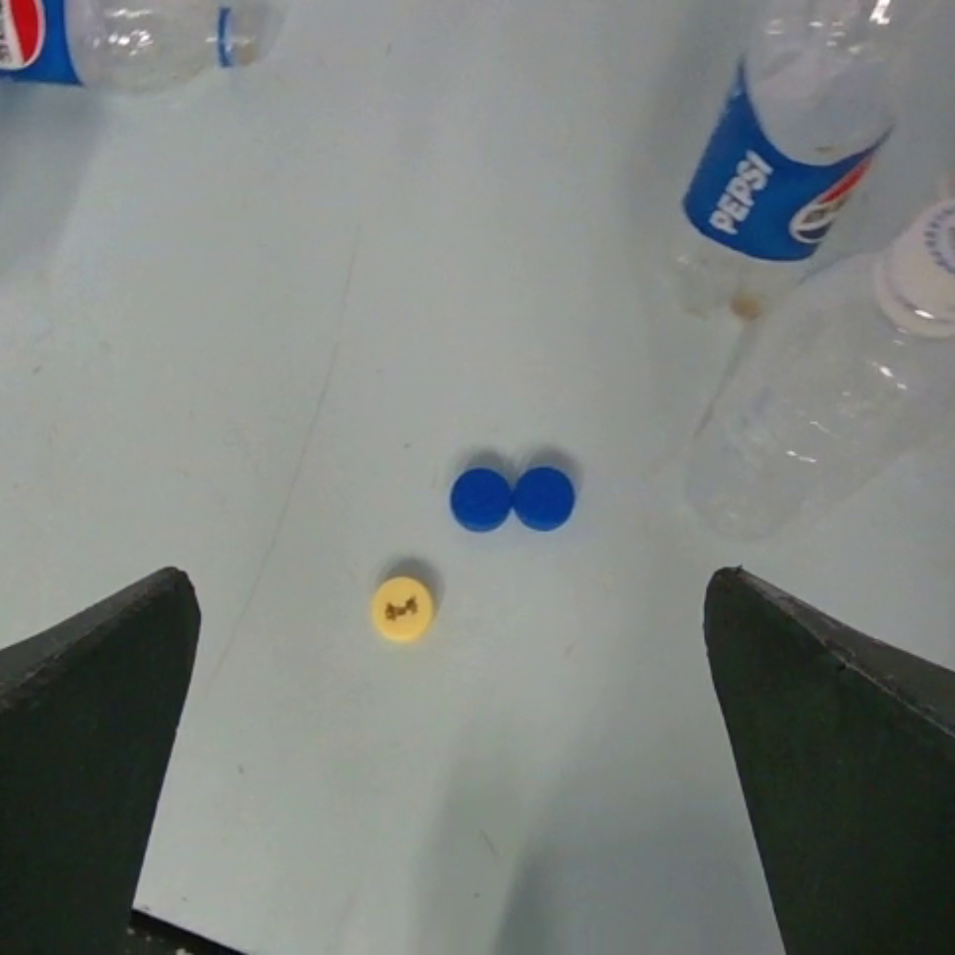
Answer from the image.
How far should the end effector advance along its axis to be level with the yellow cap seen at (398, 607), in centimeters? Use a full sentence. Measured along the approach axis, the fingertips are short of the yellow cap seen at (398, 607) by 12.6 centimeters.
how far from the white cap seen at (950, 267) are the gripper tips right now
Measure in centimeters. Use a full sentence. Measured from the fingertips, the white cap seen at (950, 267) is 16.3 centimeters away.
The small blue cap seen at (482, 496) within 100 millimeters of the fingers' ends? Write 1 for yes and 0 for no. 0
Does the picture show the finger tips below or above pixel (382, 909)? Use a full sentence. In the picture, the finger tips are above pixel (382, 909).
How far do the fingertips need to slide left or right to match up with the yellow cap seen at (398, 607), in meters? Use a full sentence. Lining my fingers up with the yellow cap seen at (398, 607) takes a sideways move of 0.023 meters to the left.
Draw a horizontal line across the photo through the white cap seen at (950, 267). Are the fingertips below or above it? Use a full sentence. The fingertips appear below the white cap seen at (950, 267) in the photo.
